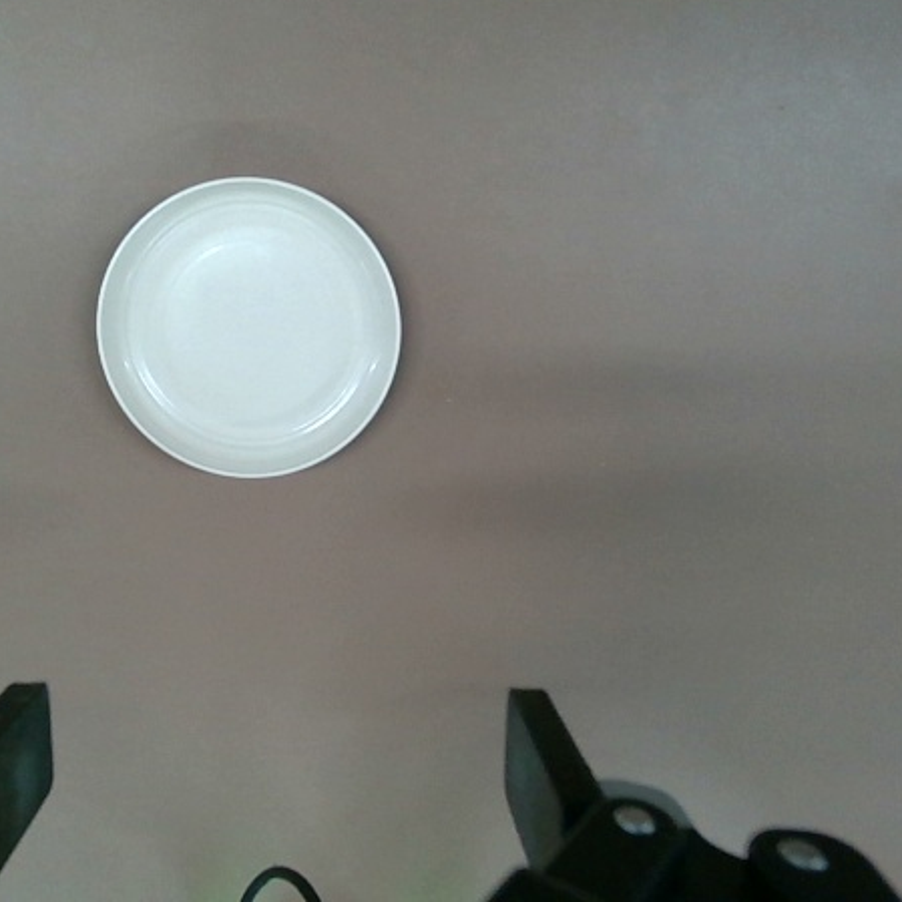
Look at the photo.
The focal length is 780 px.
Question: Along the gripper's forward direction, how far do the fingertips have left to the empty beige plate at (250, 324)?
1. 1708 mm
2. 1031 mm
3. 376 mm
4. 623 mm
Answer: 3. 376 mm

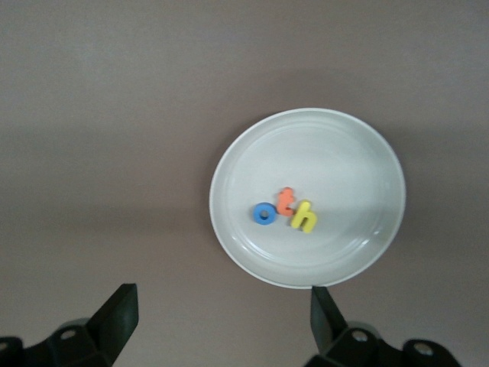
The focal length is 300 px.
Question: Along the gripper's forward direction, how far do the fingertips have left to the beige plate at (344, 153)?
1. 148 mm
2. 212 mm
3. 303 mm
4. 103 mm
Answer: 1. 148 mm

